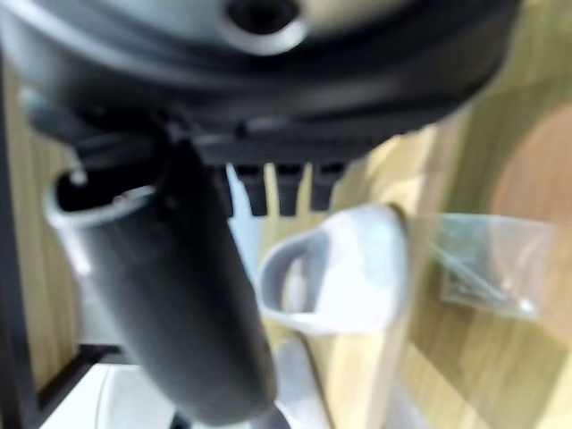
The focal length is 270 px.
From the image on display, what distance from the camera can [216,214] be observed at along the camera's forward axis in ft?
0.202

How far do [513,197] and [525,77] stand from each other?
0.112 metres

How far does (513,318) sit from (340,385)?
187 millimetres

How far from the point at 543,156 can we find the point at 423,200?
195mm

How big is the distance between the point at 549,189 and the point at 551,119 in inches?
2.43

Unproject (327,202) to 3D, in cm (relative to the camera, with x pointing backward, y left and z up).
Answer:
(-14.3, -2.2, 1.1)

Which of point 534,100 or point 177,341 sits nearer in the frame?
point 177,341

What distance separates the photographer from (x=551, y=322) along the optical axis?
0.224 meters

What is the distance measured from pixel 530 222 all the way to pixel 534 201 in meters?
0.019

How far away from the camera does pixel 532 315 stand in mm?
241

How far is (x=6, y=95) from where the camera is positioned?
0.238 m

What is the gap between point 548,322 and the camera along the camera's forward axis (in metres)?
0.227

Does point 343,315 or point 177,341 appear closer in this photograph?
point 177,341

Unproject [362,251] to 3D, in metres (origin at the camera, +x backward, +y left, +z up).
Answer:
(-0.165, -0.047, -0.018)

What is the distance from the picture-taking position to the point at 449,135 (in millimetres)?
128

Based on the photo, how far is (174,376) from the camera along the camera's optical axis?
64mm

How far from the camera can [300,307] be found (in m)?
0.268

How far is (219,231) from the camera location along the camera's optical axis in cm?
6.2

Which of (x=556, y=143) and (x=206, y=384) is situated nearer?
(x=206, y=384)

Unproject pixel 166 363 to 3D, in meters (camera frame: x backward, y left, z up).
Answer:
(-0.062, 0.027, -0.032)

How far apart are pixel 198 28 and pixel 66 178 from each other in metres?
0.040

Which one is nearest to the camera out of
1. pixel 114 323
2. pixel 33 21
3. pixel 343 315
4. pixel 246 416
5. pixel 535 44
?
pixel 33 21

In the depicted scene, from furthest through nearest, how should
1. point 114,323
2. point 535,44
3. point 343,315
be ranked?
point 535,44, point 343,315, point 114,323
